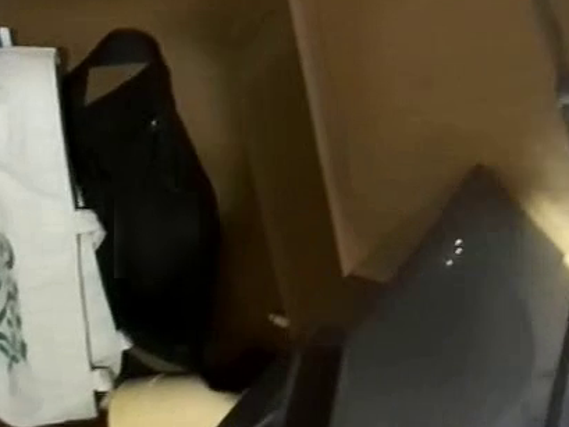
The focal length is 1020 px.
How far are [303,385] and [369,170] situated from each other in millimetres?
541

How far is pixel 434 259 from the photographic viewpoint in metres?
0.503

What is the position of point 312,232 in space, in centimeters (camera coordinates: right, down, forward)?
(2.3, 1.5, 80.1)

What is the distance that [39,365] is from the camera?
42.70 inches

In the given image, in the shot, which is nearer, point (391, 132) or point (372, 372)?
point (372, 372)

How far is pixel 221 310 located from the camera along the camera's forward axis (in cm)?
109.4

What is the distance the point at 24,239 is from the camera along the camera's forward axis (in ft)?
3.392

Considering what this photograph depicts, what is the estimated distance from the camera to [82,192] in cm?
103.7

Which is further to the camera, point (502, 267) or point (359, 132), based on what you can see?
point (359, 132)

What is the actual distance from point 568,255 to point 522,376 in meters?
0.183

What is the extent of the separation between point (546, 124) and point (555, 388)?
18.8 cm

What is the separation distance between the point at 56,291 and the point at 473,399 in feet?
2.241

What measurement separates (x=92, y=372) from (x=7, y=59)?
32.1 centimetres

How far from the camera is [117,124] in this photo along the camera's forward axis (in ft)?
3.426

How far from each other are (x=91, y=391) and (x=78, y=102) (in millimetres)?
298

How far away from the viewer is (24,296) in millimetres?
1057

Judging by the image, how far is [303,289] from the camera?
82.3 centimetres

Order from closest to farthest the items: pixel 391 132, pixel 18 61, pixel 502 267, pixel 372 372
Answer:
pixel 372 372
pixel 502 267
pixel 391 132
pixel 18 61

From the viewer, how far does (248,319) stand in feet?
3.560

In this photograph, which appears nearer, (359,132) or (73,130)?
(359,132)

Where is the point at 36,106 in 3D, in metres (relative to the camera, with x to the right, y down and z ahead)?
(-0.226, -0.098, 0.999)

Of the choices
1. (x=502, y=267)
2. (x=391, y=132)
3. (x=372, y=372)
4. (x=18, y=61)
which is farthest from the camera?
(x=18, y=61)

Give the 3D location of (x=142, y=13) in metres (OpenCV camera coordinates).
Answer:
(-0.134, -0.194, 1.038)
